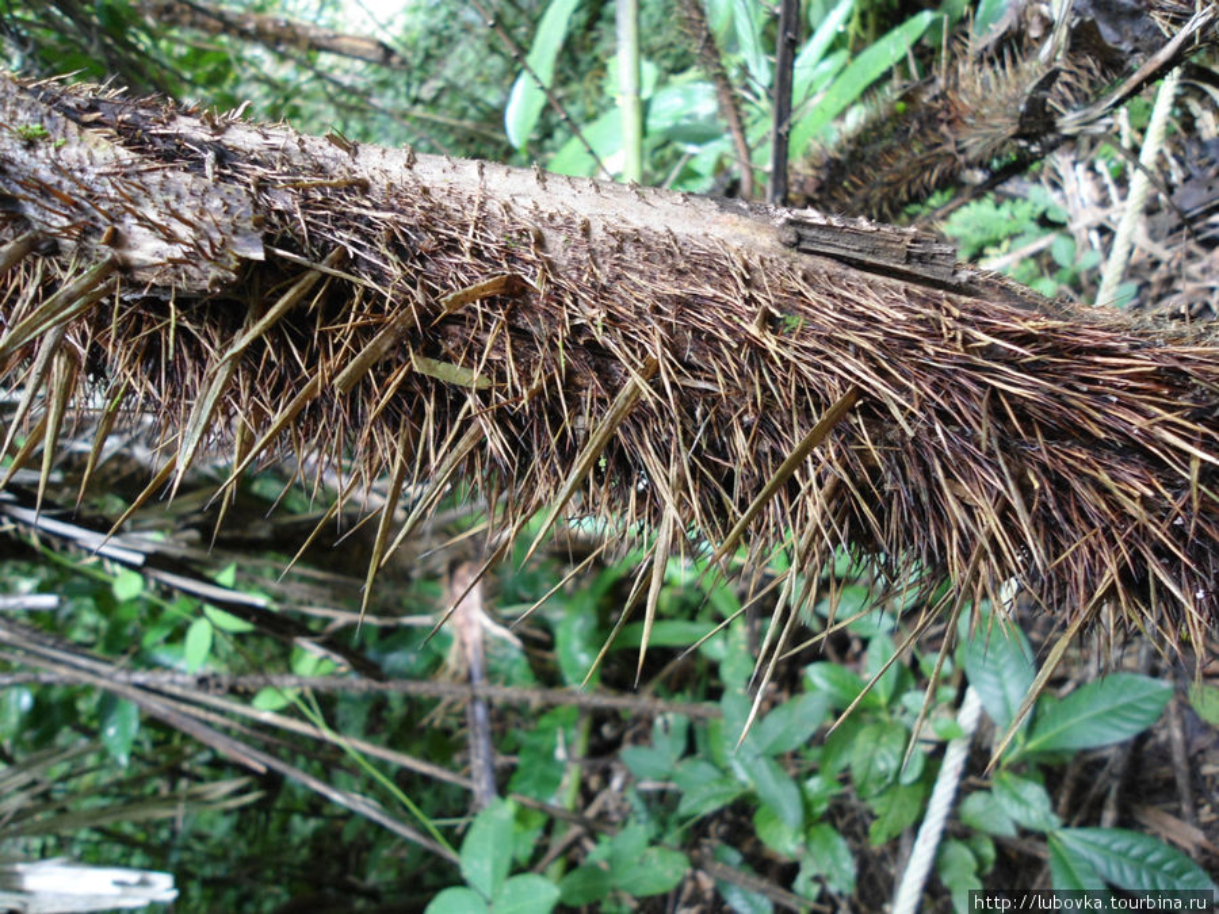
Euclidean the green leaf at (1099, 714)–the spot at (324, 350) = 63.1 cm.
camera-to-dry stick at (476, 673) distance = 106.4 cm.
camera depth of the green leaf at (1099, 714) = 73.5 cm.
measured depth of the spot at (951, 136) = 76.3 cm.
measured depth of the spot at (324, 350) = 48.7 cm.
